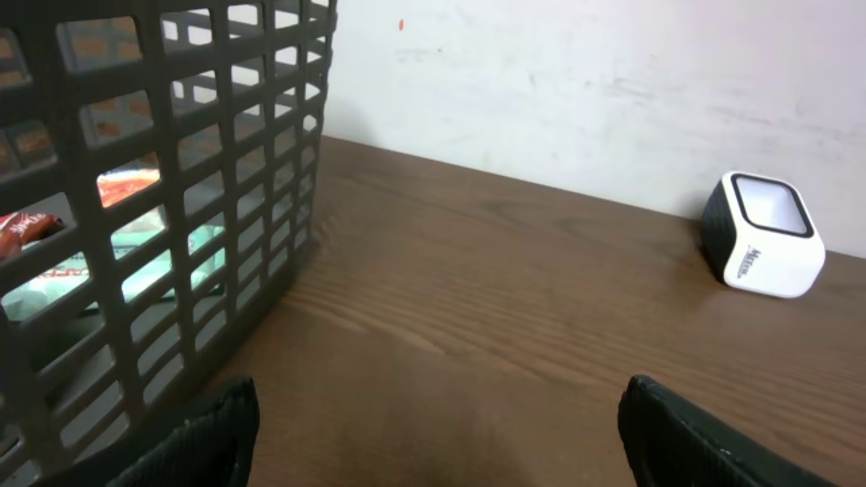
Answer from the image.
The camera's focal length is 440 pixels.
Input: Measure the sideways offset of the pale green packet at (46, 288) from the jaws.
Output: Left 9.0 in.
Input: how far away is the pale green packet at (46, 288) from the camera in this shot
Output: 10.1 in.
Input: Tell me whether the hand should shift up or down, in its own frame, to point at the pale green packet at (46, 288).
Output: Down.
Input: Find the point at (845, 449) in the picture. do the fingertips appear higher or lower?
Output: Higher.
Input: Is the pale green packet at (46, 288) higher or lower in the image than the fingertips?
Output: Higher.
